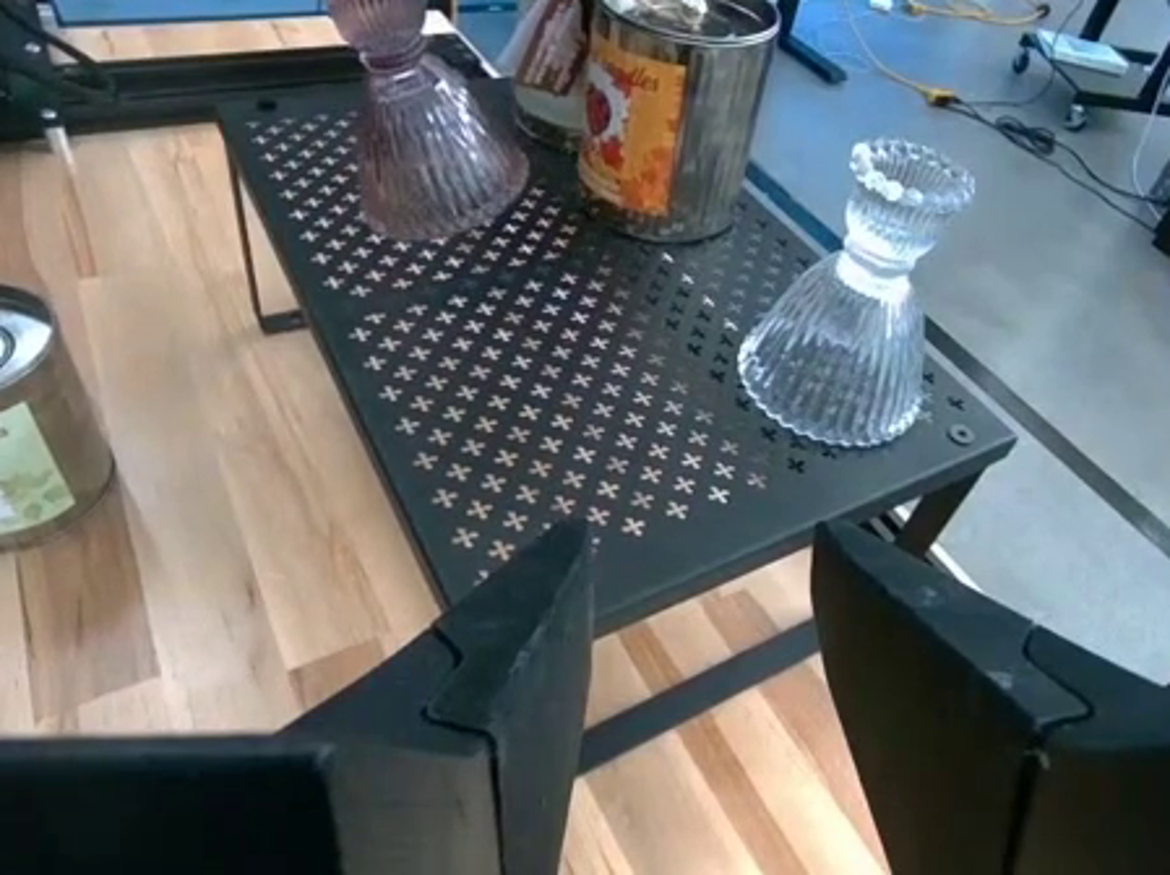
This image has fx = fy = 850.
the black perforated stand at (530,339) to the orange label at (634,92) straight line:
10.5 cm
depth at the black perforated stand at (530,339):
30.9 cm
est. length of the orange label at (634,92):
6.0 cm
